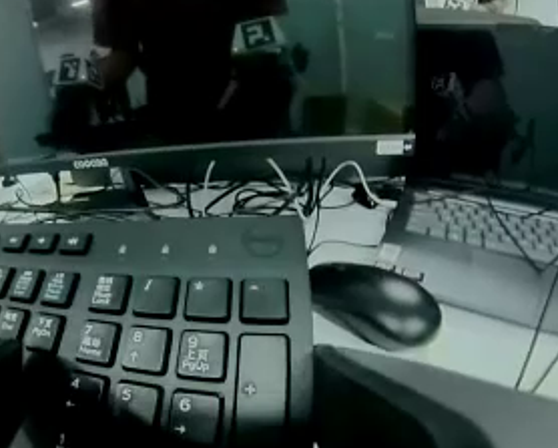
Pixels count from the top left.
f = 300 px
distance from camera to the spot at pixel (380,252) ... 12 inches
depth at the spot at pixel (392,51) ... 10 inches
the spot at pixel (233,93) camera range ... 10 inches
d(the spot at pixel (205,157), the spot at pixel (392,51)) ... 8 inches
